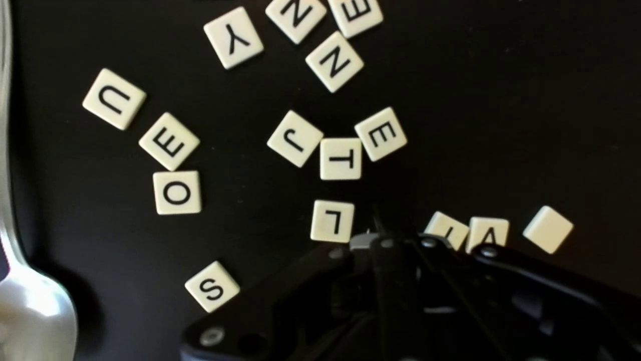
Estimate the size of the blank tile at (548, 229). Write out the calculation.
True span ≈ 1.9 cm
Edges: (537, 245), (560, 214)
Span in the image = √((560 − 537)² + (245 − 214)²) = 39 px
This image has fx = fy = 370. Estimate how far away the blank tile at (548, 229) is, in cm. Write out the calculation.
Depth = focal length × true span ÷ span in the image = 370 × 1.9 ÷ 39 = 18.0 cm
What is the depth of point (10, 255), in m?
0.156
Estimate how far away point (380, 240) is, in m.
0.129
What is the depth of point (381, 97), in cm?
16.5
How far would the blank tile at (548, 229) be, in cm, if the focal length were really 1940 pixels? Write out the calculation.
Depth = focal length × true span ÷ span in the image = 1940 × 1.9 ÷ 39 = 94.5 cm
